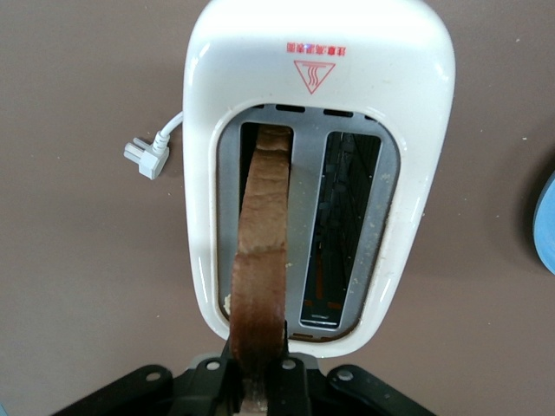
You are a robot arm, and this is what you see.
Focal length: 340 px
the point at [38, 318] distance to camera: 19.3 inches
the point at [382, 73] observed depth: 5.5 inches
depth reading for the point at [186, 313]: 17.9 inches
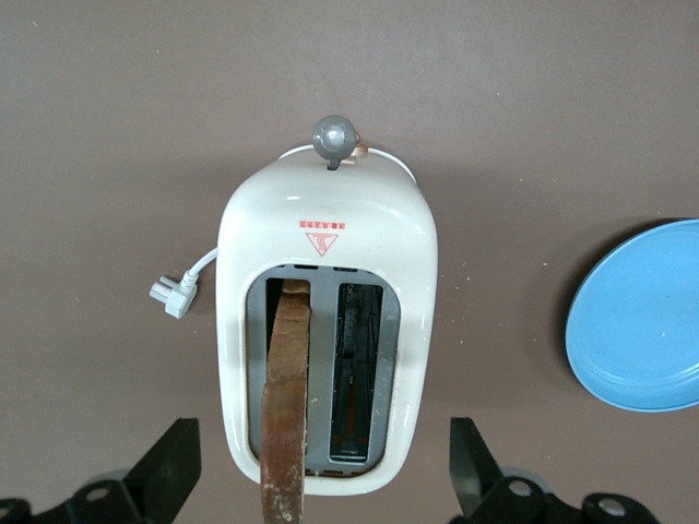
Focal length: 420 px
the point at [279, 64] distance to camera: 13.8 inches
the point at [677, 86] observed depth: 13.6 inches
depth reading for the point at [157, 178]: 15.1 inches
